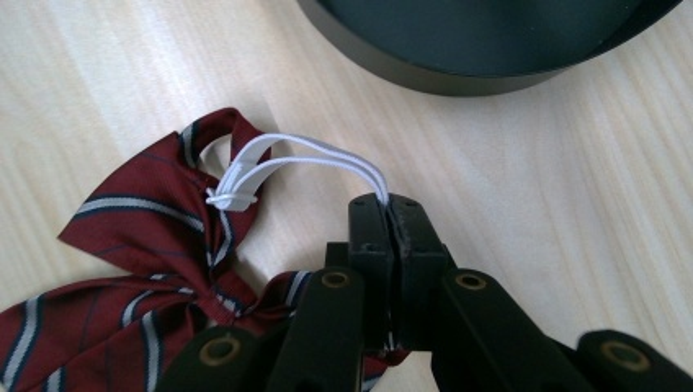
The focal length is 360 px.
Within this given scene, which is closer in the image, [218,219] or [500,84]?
[500,84]

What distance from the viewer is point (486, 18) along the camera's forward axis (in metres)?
0.133

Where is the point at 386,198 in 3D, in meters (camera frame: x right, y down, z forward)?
(0.012, 0.001, 0.107)

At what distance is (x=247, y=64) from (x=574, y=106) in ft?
0.419

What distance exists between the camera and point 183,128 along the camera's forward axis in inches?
5.50

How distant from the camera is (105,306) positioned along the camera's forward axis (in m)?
0.138

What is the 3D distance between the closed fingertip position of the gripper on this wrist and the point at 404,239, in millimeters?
32

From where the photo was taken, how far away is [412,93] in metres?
0.137

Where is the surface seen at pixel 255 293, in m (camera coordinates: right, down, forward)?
(-0.036, 0.039, 0.143)

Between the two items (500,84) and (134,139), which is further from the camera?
(134,139)

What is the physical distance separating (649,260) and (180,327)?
187 mm

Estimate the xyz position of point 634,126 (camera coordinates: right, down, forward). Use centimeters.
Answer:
(11.2, -2.7, 13.6)

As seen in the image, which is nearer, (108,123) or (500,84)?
(500,84)

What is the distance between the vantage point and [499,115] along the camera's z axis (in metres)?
0.137

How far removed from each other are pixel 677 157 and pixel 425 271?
13.1 cm

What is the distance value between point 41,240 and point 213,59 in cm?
10.1

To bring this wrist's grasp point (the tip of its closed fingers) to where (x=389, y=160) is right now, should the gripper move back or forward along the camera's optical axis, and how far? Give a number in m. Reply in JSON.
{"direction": "forward", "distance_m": 0.027}

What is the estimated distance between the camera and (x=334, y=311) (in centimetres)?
6.2

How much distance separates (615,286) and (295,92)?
0.148 meters

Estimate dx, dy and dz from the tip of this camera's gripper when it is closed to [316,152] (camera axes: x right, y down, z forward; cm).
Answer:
(-2.1, -2.4, 2.9)

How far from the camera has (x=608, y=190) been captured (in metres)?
0.138

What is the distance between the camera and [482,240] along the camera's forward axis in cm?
14.0

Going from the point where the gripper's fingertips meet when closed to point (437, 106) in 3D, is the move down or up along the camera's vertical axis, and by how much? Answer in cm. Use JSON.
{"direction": "up", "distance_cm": 4.1}

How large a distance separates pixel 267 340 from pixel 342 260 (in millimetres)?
29

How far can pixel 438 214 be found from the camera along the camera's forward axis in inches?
5.51
